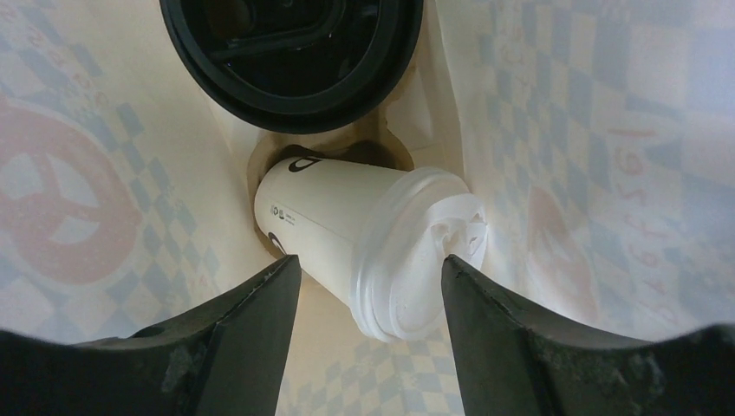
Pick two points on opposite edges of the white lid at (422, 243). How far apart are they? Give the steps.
Real span ≈ 8.5 cm
Endpoints: (361, 329), (465, 184)
Span in the image = √((465 − 361)² + (329 − 184)²) = 178 px
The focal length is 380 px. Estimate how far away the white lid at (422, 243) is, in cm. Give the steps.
Distance from the camera = focal length × real span / span in the image = 380 × 8.5 / 178 = 18.1 cm
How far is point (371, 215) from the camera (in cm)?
16.7
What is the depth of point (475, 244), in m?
0.198
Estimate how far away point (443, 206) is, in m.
0.175
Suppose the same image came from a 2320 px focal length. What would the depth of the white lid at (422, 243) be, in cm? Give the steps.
Distance from the camera = focal length × real span / span in the image = 2320 × 8.5 / 178 = 110.8 cm
